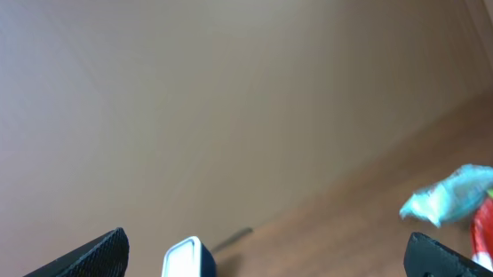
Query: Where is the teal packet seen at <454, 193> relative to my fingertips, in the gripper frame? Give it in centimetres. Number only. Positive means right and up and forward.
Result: [24.2, -14.7, 23.8]
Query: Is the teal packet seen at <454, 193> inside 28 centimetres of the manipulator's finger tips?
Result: nope
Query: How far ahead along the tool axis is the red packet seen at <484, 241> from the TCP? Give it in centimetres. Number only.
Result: 17.0
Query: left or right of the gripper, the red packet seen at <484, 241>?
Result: right
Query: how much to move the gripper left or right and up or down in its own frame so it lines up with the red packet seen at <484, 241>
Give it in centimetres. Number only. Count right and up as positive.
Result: [24.0, -16.4]
